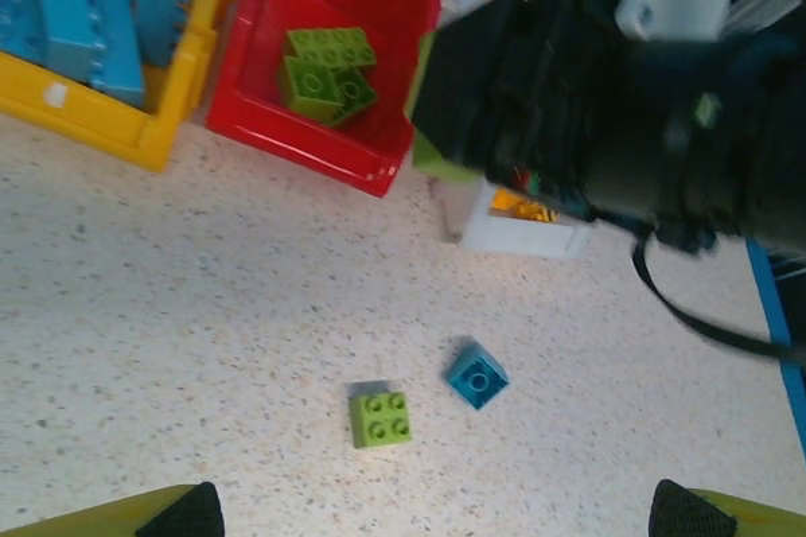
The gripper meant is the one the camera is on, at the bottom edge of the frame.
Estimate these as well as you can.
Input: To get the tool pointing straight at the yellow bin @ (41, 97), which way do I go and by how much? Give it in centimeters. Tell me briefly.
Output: Shift it 19.8cm to the left and 5.5cm up.
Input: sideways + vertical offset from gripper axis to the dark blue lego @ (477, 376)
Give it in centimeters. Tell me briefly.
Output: It's 2.7cm to the right and 13.2cm down.
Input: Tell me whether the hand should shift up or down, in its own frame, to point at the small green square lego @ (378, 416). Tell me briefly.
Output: The gripper should go down.
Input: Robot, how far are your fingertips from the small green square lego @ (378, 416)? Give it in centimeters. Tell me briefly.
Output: 23.5cm in a straight line.
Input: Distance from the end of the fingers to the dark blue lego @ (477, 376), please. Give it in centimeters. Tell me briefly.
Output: roughly 28.5cm
